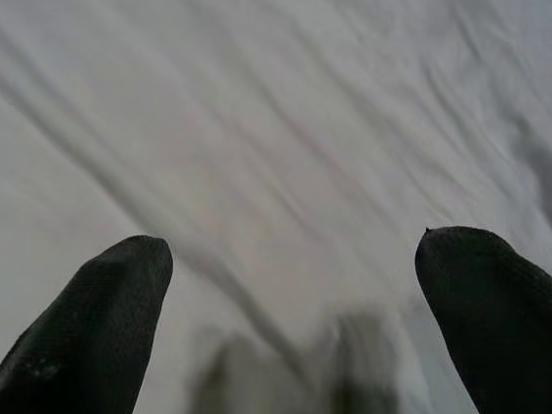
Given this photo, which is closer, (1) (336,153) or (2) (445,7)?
(1) (336,153)

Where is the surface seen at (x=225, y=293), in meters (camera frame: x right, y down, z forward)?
(-0.020, 0.034, 0.155)

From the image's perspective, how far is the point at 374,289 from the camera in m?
0.181

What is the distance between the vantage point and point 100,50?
18.0 cm

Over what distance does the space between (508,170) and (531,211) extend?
32 mm

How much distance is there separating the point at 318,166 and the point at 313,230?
0.037 m

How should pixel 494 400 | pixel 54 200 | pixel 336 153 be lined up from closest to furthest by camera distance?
pixel 494 400 → pixel 54 200 → pixel 336 153

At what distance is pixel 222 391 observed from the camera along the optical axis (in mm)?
138

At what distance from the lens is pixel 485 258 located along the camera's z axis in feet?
0.263

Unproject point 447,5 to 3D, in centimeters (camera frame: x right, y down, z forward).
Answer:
(14.3, -16.9, 33.7)

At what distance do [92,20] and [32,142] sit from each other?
7.1cm

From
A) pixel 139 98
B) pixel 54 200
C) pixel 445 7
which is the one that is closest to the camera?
pixel 54 200

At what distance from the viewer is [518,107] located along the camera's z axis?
0.310 m

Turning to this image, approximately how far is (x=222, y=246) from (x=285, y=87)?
10.3 cm

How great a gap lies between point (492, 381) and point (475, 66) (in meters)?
0.305

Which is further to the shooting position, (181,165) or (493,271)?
(181,165)

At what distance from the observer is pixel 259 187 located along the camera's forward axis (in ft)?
0.602

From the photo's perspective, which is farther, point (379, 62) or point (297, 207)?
point (379, 62)

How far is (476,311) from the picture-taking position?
0.075m

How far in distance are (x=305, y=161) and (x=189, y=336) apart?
103 millimetres

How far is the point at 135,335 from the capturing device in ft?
0.248

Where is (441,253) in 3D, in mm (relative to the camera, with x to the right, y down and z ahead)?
(38, 11, 92)

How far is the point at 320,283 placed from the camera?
172 millimetres
